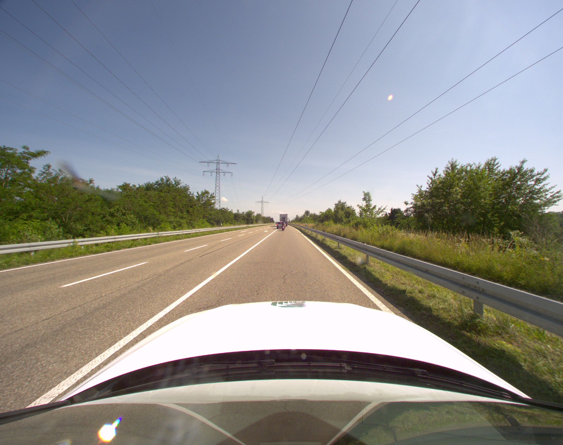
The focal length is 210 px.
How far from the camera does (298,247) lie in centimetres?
1217

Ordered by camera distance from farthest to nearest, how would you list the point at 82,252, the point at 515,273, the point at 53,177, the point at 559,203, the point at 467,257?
the point at 53,177 → the point at 559,203 → the point at 82,252 → the point at 467,257 → the point at 515,273

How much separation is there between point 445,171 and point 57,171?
117 feet

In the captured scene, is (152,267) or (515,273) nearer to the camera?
(515,273)

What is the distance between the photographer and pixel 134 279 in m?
5.55

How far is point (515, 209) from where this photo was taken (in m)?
18.3

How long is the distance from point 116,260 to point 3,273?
2776 mm

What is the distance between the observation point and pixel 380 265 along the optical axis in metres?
6.80

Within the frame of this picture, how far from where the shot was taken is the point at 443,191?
62.9ft

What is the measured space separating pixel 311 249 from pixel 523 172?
66.8 feet

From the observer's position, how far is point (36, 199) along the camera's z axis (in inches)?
672

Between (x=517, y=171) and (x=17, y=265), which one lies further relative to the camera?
(x=517, y=171)

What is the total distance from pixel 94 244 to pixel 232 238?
9901mm

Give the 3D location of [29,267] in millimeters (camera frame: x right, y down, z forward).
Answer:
(-9017, 1612, 7419)

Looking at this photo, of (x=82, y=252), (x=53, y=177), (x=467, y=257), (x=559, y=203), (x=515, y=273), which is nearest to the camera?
(x=515, y=273)

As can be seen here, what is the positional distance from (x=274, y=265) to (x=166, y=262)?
13.8 ft

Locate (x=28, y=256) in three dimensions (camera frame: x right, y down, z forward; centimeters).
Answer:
(-1021, 136, 838)

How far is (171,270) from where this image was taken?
6.52m

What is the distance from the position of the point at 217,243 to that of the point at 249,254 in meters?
5.87

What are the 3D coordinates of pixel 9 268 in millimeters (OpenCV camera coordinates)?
(-9548, 1613, 7283)

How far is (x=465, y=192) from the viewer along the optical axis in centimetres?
1802

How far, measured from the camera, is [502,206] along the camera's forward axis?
17246 mm

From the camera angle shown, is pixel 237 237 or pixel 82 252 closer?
pixel 82 252
